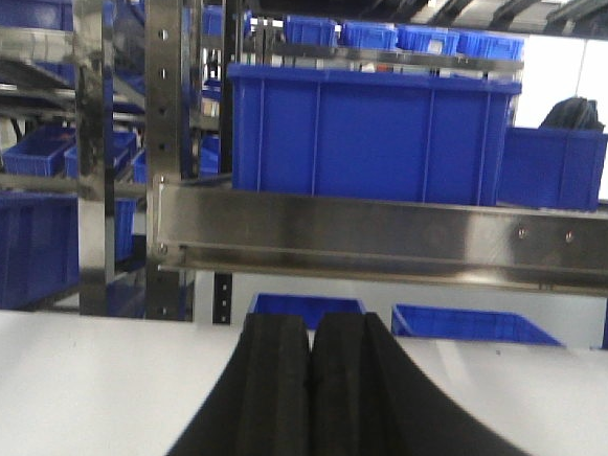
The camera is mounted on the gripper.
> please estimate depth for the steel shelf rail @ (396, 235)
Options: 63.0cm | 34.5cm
63.0cm
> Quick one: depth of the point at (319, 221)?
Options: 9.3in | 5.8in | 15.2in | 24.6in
24.6in
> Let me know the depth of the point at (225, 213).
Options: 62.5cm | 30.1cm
62.5cm
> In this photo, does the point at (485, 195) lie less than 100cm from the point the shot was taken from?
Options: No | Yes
Yes
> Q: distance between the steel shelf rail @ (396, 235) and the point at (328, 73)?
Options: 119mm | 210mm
210mm
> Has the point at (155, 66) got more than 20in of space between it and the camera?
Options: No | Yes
Yes
